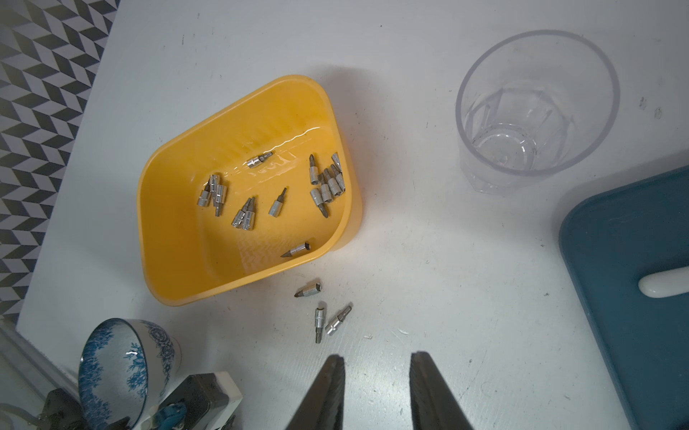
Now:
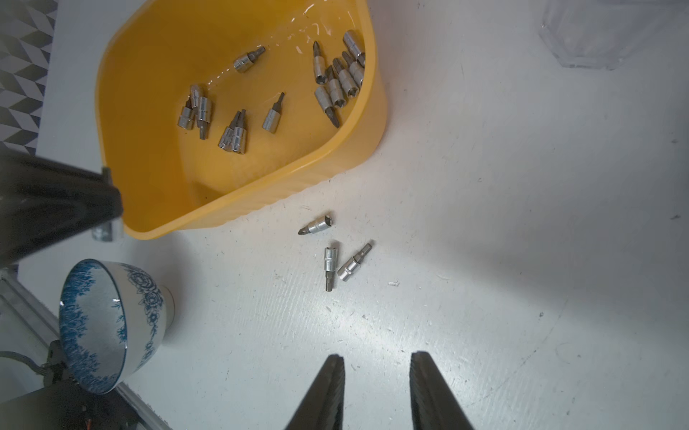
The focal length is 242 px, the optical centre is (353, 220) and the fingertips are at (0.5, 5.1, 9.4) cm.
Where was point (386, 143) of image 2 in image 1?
[362, 230]
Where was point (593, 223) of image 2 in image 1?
[499, 296]
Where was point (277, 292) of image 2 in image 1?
[275, 343]
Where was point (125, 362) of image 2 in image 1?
[144, 409]
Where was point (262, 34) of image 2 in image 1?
[270, 144]
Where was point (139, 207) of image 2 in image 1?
[164, 274]
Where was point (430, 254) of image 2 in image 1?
[394, 315]
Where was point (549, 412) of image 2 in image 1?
out of view
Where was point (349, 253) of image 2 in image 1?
[334, 312]
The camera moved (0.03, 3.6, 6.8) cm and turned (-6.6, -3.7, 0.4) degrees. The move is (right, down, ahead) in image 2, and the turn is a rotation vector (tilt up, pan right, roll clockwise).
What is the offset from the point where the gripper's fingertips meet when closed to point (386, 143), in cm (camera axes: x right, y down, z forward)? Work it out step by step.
In image 1: (362, 230)
Lens distortion: small, but non-square pixels can throw off triangulation
Depth by eye ≈ 18.5 cm
Right of the camera ≈ 2.5 cm
Down from the camera ≈ -5.6 cm
From the fingertips = (right, down, depth) - fingertips = (2.5, -5.6, 18.5) - (0.5, 5.1, 9.4) = (2.0, -10.7, 9.1) cm
If I closed now, would that point be between the fingertips? no
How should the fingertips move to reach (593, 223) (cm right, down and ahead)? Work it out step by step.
In image 1: (499, 296)
Lens distortion: small
Corrected for the turn = (499, 296) rotated by (6.6, 3.7, -0.4) degrees = (517, 268)
Shift in x = 517 - 593 = -76 px
Pixels from centre = 517 - 353 = 164 px
Depth = (focal length · move right - pixels from centre · move ahead) / shift = (242 · 0.03 - 164 · 6.8) / (-76) = (7.26 - 1115.2) / (-76) = -1107.94 / (-76) = 14.6 cm
Right of the camera = (x - centre x) · depth / focal length = (593 - 353) · 14.6 / 242 = 14.5 cm
Down from the camera = (y - centre y) · depth / focal length = (223 - 220) · 14.6 / 242 = 0.2 cm
From the fingertips = (right, down, depth) - fingertips = (14.5, 0.2, 14.6) - (0.5, 5.1, 9.4) = (14.0, -4.9, 5.2) cm
If I closed now, would that point be between the fingertips? no
